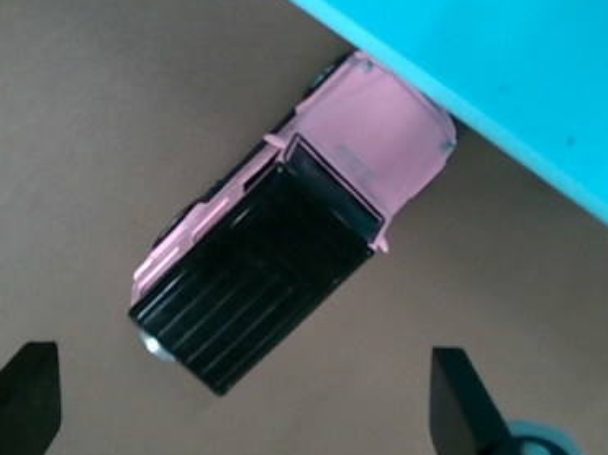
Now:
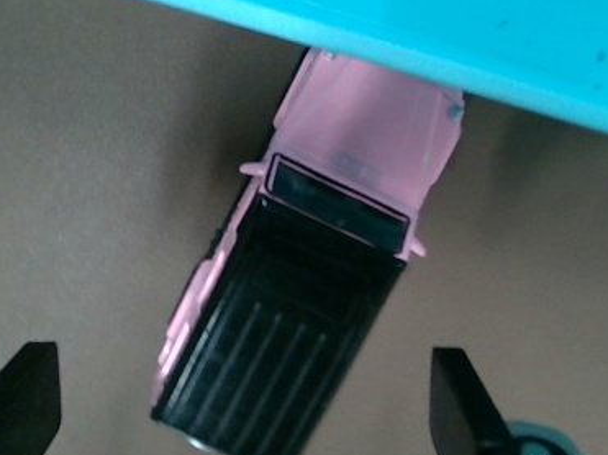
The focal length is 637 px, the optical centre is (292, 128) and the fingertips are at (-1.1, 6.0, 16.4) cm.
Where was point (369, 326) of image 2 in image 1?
[329, 293]
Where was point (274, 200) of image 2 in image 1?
[288, 170]
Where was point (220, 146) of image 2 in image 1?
[242, 112]
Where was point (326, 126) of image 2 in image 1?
[343, 124]
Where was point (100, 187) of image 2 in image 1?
[129, 114]
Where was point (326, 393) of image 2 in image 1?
[278, 335]
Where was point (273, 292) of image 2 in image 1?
[262, 242]
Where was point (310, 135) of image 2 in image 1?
[328, 127]
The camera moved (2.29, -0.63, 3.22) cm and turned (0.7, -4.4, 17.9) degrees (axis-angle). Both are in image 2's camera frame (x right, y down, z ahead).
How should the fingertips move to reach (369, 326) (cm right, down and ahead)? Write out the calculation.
Match in image 1: (329, 293)
Lens distortion: small
With the camera's turn undone = (329, 293) rotated by (-0.7, 4.4, -17.9) degrees = (429, 276)
Disparity in x = 429 - 369 = 60 px
Pixels from centre = 429 - 292 = 137 px
Depth = (focal length * move right - pixels from centre * move ahead) / disparity = (637 * 2.29 - 137 * 3.22) / 60 = (1458.73 - 441.14) / 60 = 1017.59 / 60 = 17.0 cm
Right of the camera = (x - centre x) * depth / focal length = (369 - 292) * 17.0 / 637 = 2.1 cm
Down from the camera = (y - centre y) * depth / focal length = (326 - 128) * 17.0 / 637 = 5.3 cm
From the fingertips = (right, down, depth) - fingertips = (2.1, 5.3, 17.0) - (-1.1, 6.0, 16.4) = (3.2, -0.7, 0.6) cm
Between the fingers? maybe
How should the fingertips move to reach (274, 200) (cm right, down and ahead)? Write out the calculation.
Match in image 1: (288, 170)
Lens distortion: small
With the camera's turn undone = (288, 170) rotated by (-0.7, 4.4, -17.9) degrees = (351, 169)
Disparity in x = 351 - 274 = 77 px
Pixels from centre = 351 - 292 = 59 px
Depth = (focal length * move right - pixels from centre * move ahead) / disparity = (637 * 2.29 - 59 * 3.22) / 77 = (1458.73 - 189.98) / 77 = 1268.75 / 77 = 16.5 cm
Right of the camera = (x - centre x) * depth / focal length = (274 - 292) * 16.5 / 637 = -0.5 cm
Down from the camera = (y - centre y) * depth / focal length = (200 - 128) * 16.5 / 637 = 1.9 cm
From the fingertips = (right, down, depth) - fingertips = (-0.5, 1.9, 16.5) - (-1.1, 6.0, 16.4) = (0.6, -4.1, 0.1) cm
Between the fingers? no
